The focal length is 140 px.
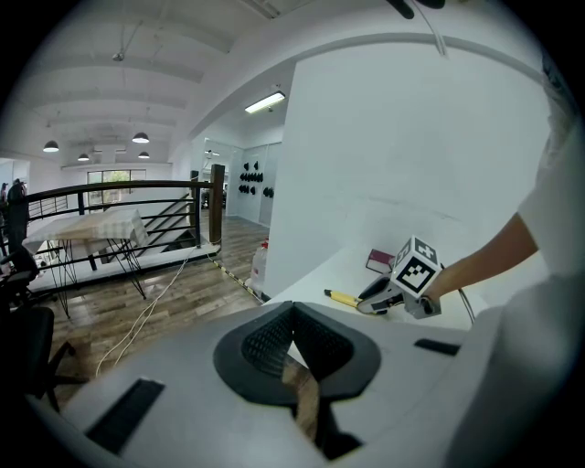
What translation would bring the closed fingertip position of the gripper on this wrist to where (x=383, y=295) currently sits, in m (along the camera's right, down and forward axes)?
(0.178, 0.074, 0.128)

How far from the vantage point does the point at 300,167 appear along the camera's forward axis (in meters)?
0.83

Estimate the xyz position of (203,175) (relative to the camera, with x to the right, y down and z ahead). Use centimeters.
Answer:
(-283.4, -186.3, 378.5)

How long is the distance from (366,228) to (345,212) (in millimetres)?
139

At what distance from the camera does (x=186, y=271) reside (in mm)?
1432

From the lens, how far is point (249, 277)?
1618 millimetres

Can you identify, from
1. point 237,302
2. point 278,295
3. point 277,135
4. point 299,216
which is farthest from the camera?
point 277,135

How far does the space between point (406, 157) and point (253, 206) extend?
4.32 meters

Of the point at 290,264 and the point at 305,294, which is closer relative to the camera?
the point at 305,294

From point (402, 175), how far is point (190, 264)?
224.4 cm

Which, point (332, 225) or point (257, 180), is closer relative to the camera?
point (332, 225)

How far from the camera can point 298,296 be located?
0.33m

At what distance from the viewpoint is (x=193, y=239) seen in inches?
68.82

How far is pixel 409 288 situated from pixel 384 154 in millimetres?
638

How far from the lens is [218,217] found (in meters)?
1.86

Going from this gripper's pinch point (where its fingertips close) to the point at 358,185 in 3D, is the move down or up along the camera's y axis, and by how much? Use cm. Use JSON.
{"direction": "up", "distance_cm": 29.8}

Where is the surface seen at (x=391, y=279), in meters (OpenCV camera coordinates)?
(0.176, 0.082, 0.207)

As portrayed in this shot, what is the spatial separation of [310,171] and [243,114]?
14.241 ft

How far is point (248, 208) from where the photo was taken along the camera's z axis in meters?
4.57

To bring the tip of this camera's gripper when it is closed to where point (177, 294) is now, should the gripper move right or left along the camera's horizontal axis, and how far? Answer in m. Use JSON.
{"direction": "left", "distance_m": 1.123}

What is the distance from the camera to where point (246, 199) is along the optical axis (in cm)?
456.4

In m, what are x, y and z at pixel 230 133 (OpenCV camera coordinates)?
(-1.969, -3.200, 3.667)

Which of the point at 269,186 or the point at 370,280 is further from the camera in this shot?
the point at 269,186

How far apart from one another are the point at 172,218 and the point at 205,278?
1.29 m

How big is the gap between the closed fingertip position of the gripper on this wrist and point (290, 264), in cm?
89.5

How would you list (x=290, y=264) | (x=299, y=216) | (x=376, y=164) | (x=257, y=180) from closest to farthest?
(x=376, y=164) < (x=299, y=216) < (x=290, y=264) < (x=257, y=180)

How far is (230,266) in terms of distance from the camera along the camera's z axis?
1763 mm
